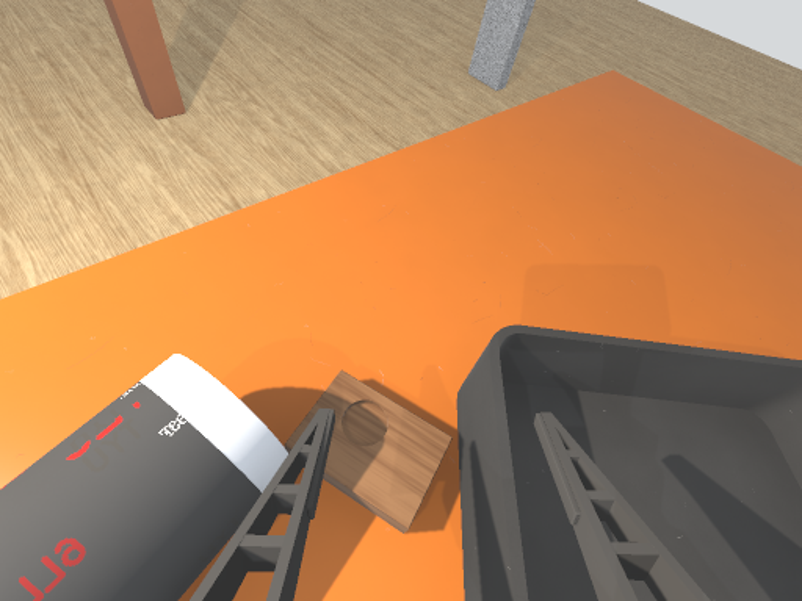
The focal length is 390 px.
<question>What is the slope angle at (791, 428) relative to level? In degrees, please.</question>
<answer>90 degrees</answer>
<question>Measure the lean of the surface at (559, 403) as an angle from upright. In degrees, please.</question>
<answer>90 degrees</answer>
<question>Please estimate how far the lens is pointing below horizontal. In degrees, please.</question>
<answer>53 degrees</answer>
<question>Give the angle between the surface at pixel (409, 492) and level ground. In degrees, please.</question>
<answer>0 degrees</answer>
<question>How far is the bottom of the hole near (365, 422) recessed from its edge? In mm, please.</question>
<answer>4 mm</answer>
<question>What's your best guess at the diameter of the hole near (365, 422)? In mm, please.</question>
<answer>22 mm</answer>
